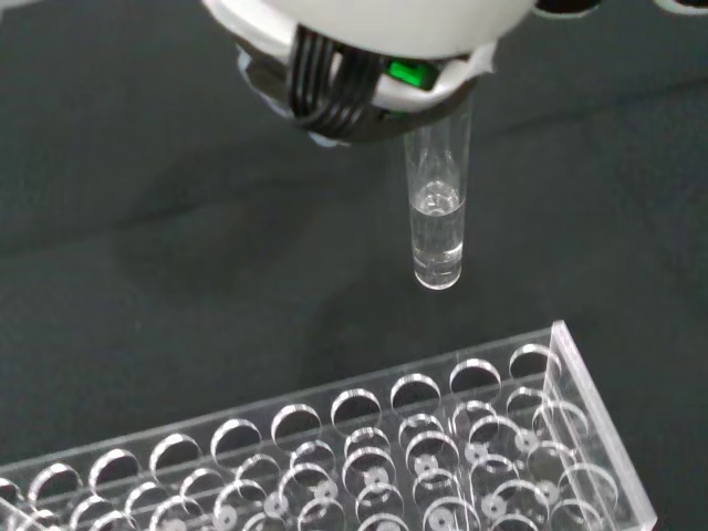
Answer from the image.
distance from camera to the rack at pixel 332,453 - 0.318 m
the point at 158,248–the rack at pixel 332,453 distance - 0.184 m
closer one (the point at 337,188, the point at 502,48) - the point at 337,188
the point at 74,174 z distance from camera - 0.480 m
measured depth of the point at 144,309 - 0.396 m
